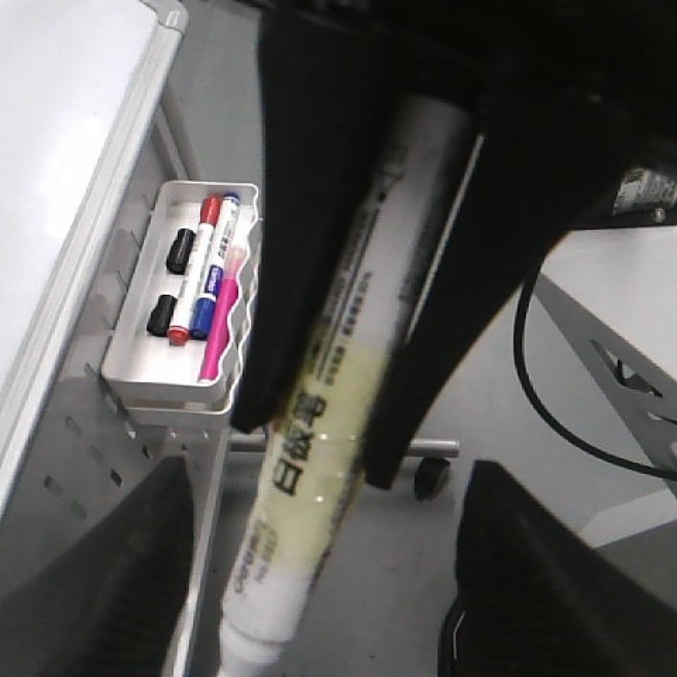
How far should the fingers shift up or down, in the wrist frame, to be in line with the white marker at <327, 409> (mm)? 13 mm up
